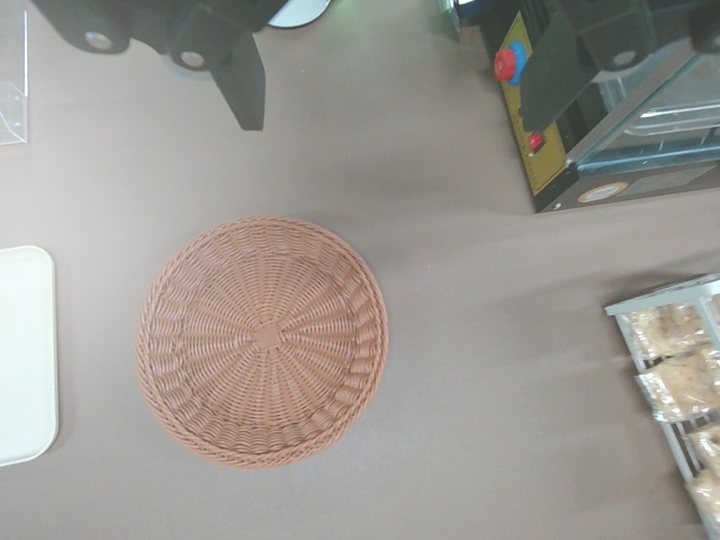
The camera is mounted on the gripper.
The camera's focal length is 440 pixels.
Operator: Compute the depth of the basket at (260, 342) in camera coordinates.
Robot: 546 millimeters
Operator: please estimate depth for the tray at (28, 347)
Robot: 541 millimeters
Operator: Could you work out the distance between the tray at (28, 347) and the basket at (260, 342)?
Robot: 289 millimeters
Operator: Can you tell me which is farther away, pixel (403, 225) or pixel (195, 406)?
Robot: pixel (403, 225)
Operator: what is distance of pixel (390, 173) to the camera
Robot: 630 millimeters
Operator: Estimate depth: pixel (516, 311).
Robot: 589 millimeters
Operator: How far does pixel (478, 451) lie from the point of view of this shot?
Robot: 541 millimeters
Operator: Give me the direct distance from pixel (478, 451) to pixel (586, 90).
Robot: 457 millimeters
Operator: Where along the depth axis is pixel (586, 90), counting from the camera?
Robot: 516 millimeters
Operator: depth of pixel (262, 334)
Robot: 549 millimeters
